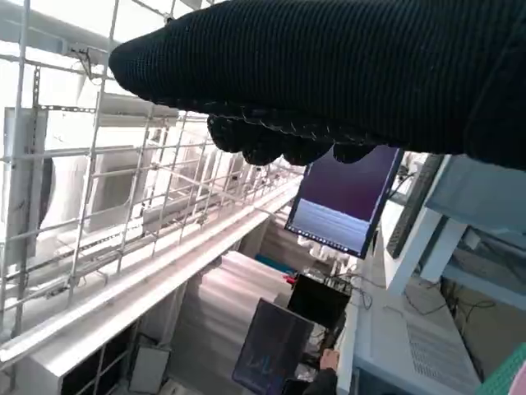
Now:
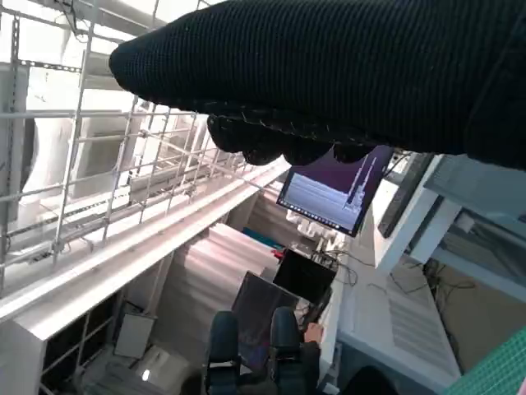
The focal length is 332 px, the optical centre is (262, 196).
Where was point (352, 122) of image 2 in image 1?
on the gripper
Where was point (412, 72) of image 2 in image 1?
on the gripper
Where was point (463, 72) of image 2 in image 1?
on the gripper
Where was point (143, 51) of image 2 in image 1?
on the gripper
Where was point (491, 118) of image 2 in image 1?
on the gripper
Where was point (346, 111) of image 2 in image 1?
on the gripper
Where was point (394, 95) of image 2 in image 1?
on the gripper
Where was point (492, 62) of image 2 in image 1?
on the gripper
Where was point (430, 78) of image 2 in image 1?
on the gripper
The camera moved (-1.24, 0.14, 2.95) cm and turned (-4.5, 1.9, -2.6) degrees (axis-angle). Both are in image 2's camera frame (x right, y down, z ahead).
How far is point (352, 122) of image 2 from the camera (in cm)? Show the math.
In image 1: it moves with the camera, so can't triangulate
Depth by eye ≈ 6.2 cm
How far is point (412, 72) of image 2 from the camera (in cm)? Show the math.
In image 1: it moves with the camera, so can't triangulate
Depth by eye ≈ 5.5 cm
